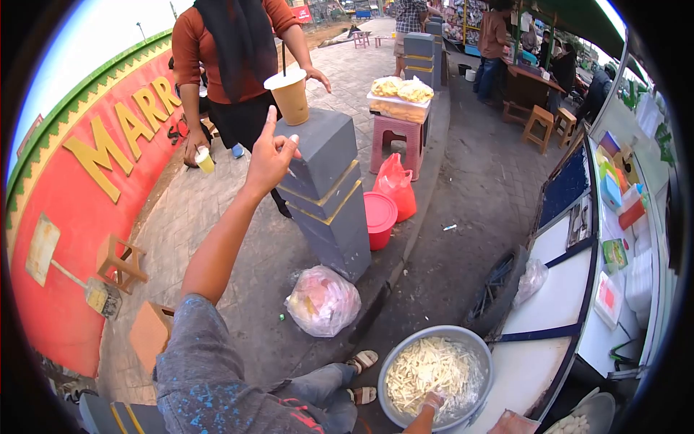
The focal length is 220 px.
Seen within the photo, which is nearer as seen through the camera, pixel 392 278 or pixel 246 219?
pixel 246 219

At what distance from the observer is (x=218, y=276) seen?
313 millimetres

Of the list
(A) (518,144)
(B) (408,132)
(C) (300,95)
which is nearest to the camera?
(C) (300,95)

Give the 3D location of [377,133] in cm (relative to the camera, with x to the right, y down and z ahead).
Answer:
(20.1, -53.9, 130.5)

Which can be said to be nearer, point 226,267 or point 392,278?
point 226,267

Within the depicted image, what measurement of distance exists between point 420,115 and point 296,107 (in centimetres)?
94.2

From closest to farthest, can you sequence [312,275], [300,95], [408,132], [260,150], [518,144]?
[260,150] → [300,95] → [312,275] → [408,132] → [518,144]

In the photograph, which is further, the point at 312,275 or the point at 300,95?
the point at 312,275

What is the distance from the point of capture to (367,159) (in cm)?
171.8

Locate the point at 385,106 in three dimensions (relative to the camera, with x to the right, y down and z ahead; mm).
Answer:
(240, -667, 1181)

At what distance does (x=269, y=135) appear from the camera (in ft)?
1.046

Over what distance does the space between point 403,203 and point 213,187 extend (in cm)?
165.1

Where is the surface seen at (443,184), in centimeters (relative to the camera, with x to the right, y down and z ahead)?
(85.9, -30.3, 178.3)

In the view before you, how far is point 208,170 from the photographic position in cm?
83.9

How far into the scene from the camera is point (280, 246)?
1347 mm

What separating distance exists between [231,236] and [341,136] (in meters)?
0.321

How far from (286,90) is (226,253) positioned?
1.093ft

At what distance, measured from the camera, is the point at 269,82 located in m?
0.375

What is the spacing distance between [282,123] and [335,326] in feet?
2.712

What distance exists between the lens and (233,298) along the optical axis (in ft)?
4.052

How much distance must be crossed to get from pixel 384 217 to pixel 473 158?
5.019 ft

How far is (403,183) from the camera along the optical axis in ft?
3.470

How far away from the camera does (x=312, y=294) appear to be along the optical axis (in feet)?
3.310
